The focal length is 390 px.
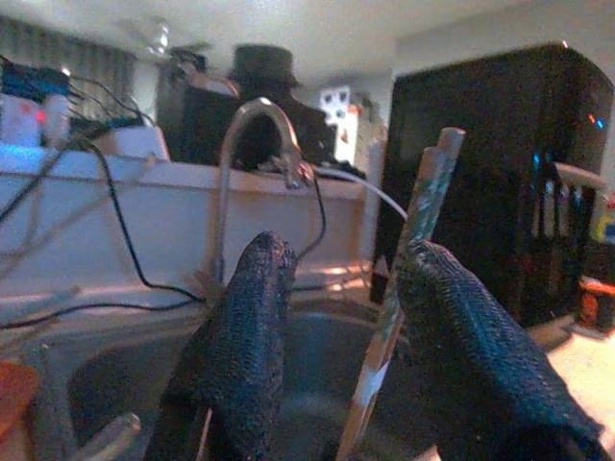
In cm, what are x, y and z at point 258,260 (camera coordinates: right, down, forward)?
(-1.1, 0.6, 8.6)

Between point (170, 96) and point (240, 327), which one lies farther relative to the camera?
point (170, 96)

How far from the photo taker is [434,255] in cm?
8.9

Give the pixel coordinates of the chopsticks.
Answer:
(413,240)

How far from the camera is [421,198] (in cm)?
13.2

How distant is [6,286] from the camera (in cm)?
49.3

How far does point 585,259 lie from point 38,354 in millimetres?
888

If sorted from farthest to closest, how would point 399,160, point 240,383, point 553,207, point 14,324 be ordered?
1. point 399,160
2. point 553,207
3. point 14,324
4. point 240,383

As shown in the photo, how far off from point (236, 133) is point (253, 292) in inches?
20.62

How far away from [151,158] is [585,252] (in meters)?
0.775

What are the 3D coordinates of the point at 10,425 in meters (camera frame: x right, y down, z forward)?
(-0.249, 0.158, 0.320)

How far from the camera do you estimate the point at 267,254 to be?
89mm

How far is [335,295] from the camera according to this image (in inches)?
30.91

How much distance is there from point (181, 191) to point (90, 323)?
22.6 cm

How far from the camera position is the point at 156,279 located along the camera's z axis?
60.1cm

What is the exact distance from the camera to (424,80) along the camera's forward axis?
2.132 feet

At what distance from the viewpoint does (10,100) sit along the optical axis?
49.4 cm

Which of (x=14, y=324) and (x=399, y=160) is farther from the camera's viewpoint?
(x=399, y=160)
